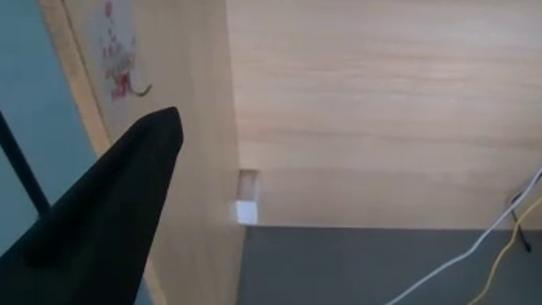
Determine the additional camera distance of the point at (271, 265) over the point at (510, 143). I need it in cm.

16

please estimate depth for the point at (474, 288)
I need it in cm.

109

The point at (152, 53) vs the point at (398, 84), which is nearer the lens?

point at (152, 53)

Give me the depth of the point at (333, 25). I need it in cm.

81

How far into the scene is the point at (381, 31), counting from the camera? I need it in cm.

81

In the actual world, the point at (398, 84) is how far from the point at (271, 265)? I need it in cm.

50

